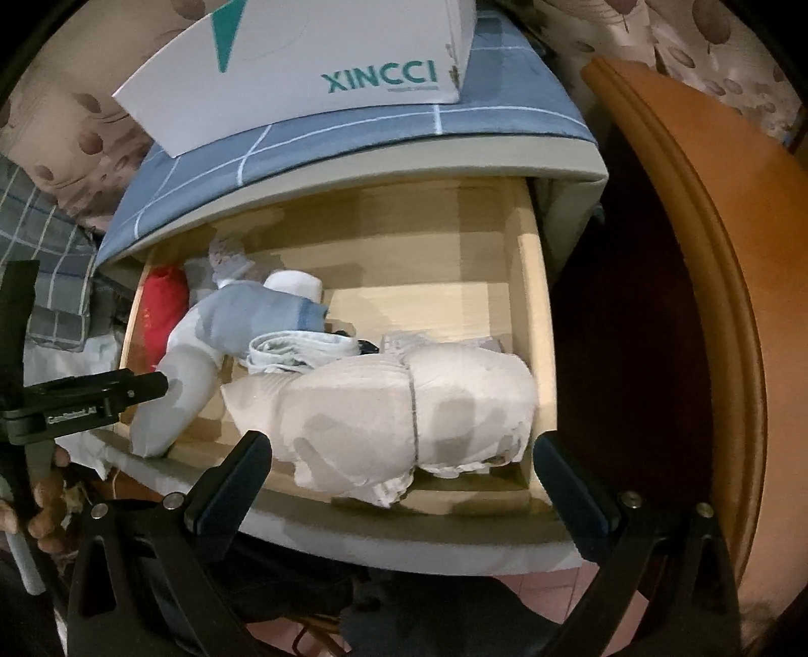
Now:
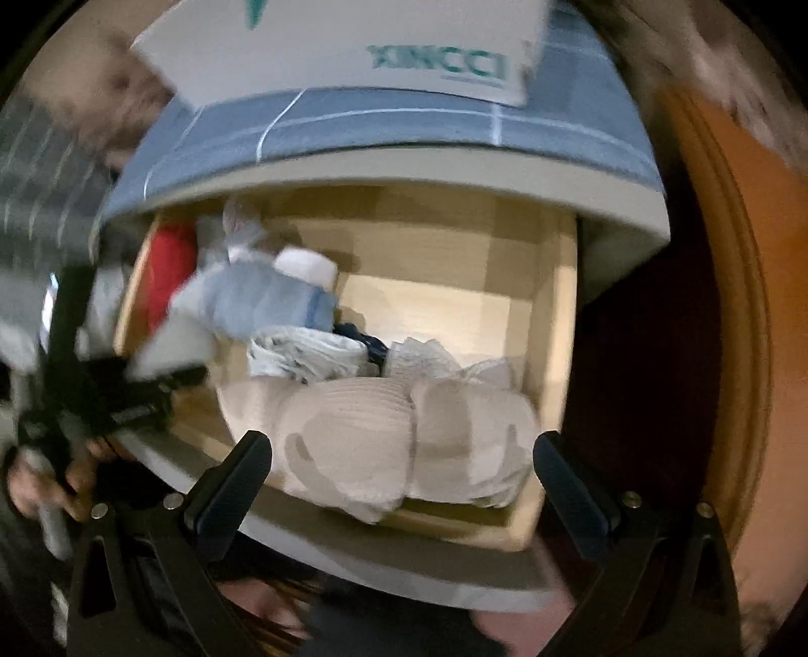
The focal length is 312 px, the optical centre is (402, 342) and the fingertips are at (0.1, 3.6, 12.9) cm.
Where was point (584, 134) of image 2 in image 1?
[515, 111]
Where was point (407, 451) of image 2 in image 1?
[408, 428]
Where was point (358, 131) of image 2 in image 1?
[323, 145]
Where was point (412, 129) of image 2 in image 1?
[368, 135]
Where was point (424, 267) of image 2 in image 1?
[403, 271]
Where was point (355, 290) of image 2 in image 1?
[342, 303]
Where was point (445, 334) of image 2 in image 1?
[432, 327]
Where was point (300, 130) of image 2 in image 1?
[274, 153]
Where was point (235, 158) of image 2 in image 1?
[219, 185]
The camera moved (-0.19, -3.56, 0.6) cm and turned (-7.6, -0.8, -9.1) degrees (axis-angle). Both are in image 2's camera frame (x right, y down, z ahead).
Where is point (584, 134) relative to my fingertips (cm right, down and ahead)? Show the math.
Same point in image 1: (515, 111)
Lens distortion: too large to triangulate
Depth by eye ≈ 11.2 cm
Right of the camera ≈ 9.2 cm
Down from the camera ≈ -10.6 cm
From the fingertips = (right, down, depth) - fingertips = (9.2, -10.6, 11.2) - (0.1, 3.6, 12.9) = (9.1, -14.2, -1.7) cm
Between the fingers? no
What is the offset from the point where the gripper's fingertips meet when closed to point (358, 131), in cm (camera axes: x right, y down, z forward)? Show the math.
Same point in image 1: (323, 145)
Lens distortion: too large to triangulate
Depth by eye ≈ 13.9 cm
Right of the camera ≈ -2.4 cm
Down from the camera ≈ -11.4 cm
From the fingertips = (right, down, depth) - fingertips = (-2.4, -11.4, 13.9) - (0.1, 3.6, 12.9) = (-2.5, -15.0, 1.0) cm
Between the fingers? no
